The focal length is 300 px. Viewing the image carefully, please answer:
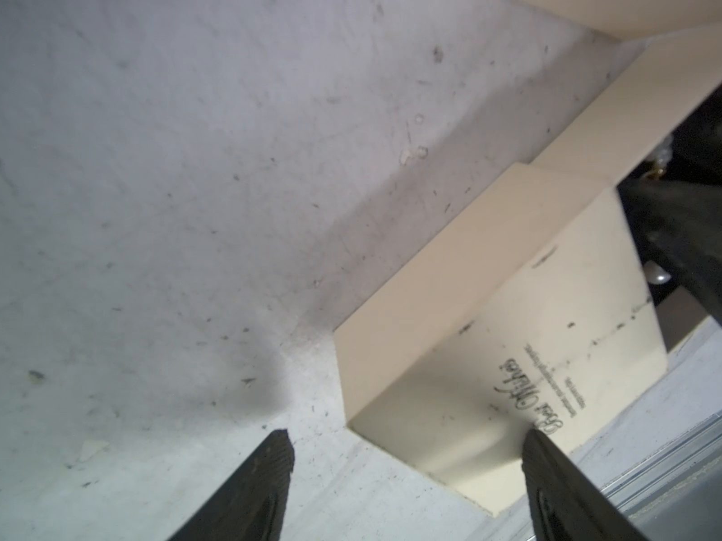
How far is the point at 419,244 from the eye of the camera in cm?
9.3

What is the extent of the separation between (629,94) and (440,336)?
82mm

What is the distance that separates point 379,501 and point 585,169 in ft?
0.50

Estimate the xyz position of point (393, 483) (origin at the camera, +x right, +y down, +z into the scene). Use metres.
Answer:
(0.016, 0.092, 0.139)

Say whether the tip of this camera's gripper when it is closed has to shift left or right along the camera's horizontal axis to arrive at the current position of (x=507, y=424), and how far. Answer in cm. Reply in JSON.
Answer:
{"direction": "right", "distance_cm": 3.1}

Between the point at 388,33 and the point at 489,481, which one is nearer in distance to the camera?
the point at 388,33

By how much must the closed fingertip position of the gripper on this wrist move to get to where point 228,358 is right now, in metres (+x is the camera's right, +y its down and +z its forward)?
(-0.050, -0.026, 0.002)

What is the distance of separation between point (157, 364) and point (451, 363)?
8.2cm

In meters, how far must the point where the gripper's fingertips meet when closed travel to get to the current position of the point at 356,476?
0.05

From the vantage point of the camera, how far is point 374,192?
0.08 meters

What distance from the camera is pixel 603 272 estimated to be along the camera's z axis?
2.68 inches

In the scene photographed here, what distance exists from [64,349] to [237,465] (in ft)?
0.21

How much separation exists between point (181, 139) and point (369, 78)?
44mm

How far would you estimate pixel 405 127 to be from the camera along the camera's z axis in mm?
78

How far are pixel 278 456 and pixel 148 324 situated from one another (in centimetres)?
4.9

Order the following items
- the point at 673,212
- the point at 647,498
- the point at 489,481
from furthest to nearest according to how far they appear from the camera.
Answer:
1. the point at 647,498
2. the point at 489,481
3. the point at 673,212

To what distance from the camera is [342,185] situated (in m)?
0.08

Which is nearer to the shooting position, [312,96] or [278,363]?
[312,96]

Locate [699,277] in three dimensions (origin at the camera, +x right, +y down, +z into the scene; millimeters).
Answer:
(86, 2, 68)

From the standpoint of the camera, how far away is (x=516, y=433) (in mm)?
84

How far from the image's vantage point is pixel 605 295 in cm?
7.1

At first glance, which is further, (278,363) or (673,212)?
(278,363)

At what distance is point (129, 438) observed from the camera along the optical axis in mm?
101

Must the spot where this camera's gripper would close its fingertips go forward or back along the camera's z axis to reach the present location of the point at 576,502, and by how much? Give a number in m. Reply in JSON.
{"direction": "back", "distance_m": 0.034}

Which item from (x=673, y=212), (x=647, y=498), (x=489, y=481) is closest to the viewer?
(x=673, y=212)

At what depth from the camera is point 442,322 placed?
7.0 cm

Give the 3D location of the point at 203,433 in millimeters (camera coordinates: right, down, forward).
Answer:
(-51, 50, 106)
